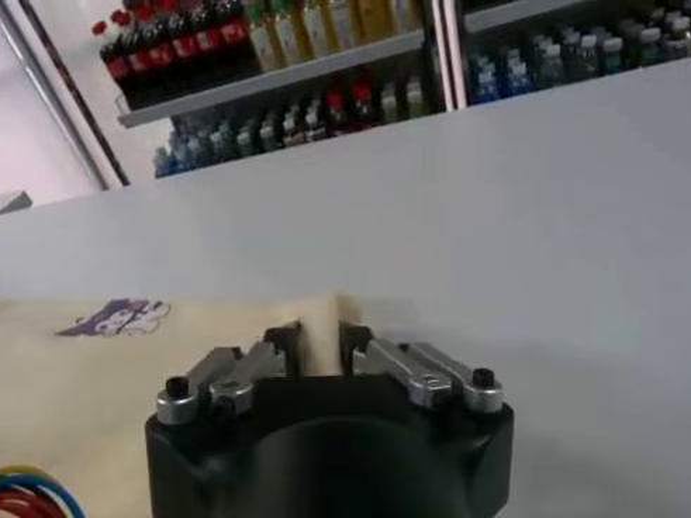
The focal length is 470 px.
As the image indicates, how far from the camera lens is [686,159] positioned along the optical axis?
298 mm

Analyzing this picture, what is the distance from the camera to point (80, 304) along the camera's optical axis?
0.36m

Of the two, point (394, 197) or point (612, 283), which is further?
point (394, 197)

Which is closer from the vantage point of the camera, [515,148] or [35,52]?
[515,148]

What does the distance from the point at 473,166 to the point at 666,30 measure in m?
1.12

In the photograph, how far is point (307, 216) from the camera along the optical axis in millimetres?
373

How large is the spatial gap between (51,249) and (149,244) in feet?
0.45

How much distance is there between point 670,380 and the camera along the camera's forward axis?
0.18 m

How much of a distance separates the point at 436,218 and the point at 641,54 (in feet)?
3.77

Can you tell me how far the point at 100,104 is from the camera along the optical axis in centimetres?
204.6

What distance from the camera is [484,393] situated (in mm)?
171

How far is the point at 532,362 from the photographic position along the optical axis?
208 mm

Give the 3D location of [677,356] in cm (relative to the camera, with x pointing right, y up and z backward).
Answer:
(13.5, -4.0, -19.2)

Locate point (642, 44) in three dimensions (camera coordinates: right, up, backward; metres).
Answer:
(0.709, 0.512, -1.134)

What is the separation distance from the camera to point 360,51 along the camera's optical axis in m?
1.18

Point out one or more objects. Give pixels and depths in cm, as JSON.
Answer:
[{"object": "yellow fabric", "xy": [89, 382], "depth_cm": 27.6}]

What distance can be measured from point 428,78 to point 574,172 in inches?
39.02

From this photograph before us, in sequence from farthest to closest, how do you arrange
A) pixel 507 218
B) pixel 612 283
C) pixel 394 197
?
pixel 394 197, pixel 507 218, pixel 612 283
